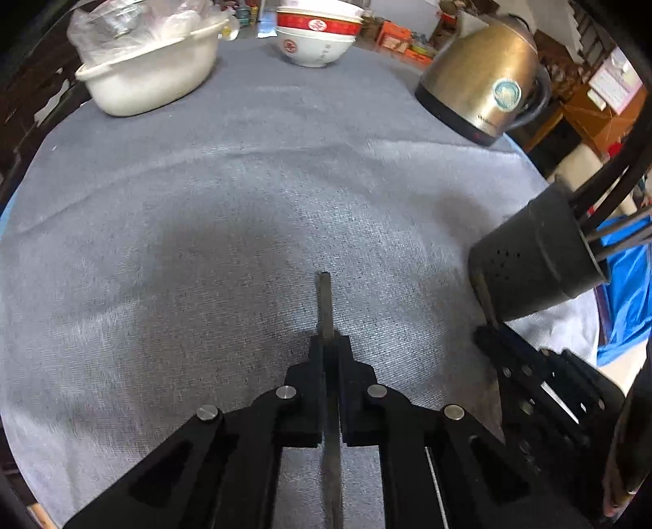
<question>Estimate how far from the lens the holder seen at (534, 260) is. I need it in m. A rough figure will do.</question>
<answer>Approximately 0.12 meters.</answer>
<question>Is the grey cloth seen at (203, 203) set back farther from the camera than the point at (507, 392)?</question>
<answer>yes</answer>
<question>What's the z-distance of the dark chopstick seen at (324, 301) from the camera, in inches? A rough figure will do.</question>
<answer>Its depth is about 6 inches.</answer>
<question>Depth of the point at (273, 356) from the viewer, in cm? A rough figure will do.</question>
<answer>12 centimeters.</answer>
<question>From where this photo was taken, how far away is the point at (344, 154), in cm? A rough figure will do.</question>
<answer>19 centimeters from the camera.</answer>
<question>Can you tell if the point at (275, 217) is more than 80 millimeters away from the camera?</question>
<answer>yes</answer>
